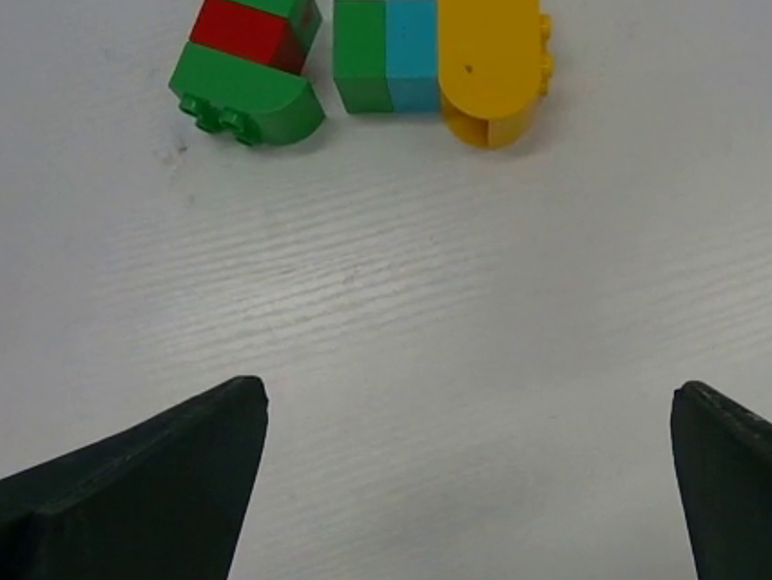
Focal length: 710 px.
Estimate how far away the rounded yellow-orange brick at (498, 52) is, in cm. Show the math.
True size ~ 4.0 cm
Edge pixels: (439, 52), (548, 52)
Apparent size = 548 - 439 = 109 px
Depth = focal length * true size / apparent size = 710 * 4.0 / 109 = 26.1 cm
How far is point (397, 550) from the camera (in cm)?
26.2
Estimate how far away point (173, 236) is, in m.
0.275
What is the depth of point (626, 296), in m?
0.278
